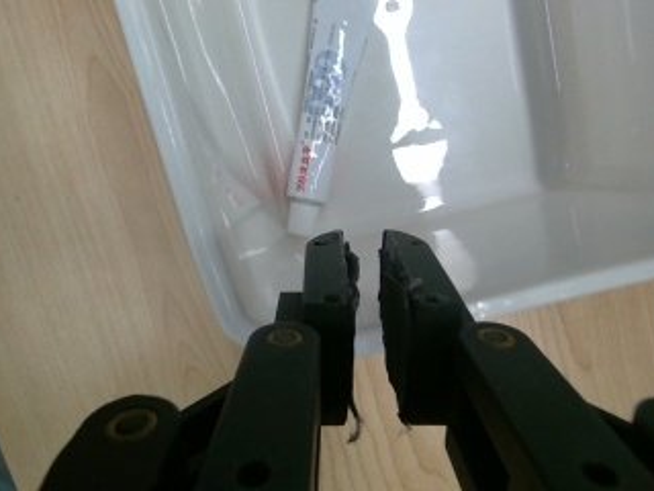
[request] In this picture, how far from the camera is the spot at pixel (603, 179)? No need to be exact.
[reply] 9 in.
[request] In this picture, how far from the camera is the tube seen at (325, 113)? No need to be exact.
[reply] 8 in.
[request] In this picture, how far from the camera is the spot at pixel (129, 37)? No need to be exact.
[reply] 4 in.
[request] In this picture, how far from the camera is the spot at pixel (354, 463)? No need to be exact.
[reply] 10 in.
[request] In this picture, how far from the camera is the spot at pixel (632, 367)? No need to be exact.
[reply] 10 in.
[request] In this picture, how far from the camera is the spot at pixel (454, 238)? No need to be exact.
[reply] 9 in.
